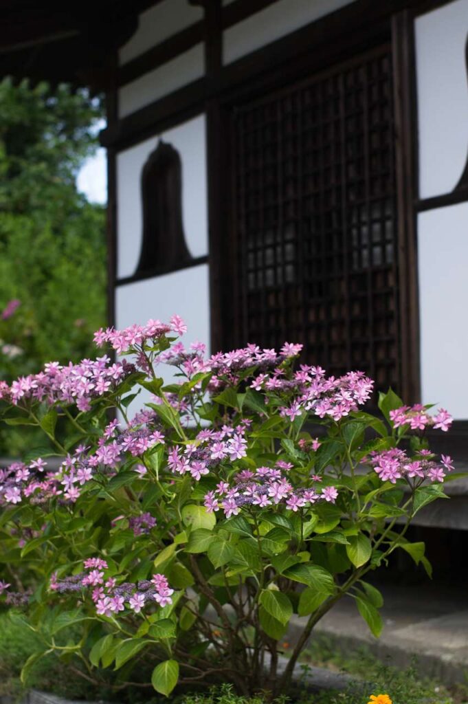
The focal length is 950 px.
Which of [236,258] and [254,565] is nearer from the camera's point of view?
[254,565]

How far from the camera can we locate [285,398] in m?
3.05

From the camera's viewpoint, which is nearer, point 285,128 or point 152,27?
point 285,128

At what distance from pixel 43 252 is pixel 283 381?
12.8 m

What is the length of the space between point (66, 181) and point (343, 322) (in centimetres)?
1702

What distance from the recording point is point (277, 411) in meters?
3.22

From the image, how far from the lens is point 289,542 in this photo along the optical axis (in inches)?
118

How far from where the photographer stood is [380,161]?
17.4 ft

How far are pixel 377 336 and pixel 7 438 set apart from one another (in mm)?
7836

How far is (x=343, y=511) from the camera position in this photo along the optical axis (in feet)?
9.96

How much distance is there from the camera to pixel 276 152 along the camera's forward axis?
5.98m

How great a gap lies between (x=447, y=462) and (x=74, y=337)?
407 inches

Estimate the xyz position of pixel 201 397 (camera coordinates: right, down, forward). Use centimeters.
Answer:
(-11, 15, 319)

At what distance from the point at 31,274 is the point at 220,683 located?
464 inches

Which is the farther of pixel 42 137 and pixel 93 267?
pixel 42 137

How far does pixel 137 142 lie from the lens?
7086 mm

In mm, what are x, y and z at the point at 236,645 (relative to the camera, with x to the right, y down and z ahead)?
(7, 1062, 3434)

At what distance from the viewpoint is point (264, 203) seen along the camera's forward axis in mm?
6070

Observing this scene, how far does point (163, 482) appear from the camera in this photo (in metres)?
3.14

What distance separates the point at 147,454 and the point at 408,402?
2258 millimetres

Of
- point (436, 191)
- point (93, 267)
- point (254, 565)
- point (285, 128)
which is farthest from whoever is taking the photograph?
point (93, 267)

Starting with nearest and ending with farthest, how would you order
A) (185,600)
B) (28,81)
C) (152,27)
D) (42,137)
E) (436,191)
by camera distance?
1. (185,600)
2. (436,191)
3. (152,27)
4. (28,81)
5. (42,137)

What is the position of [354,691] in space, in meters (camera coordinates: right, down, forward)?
(0.44, 1.24, 3.46)
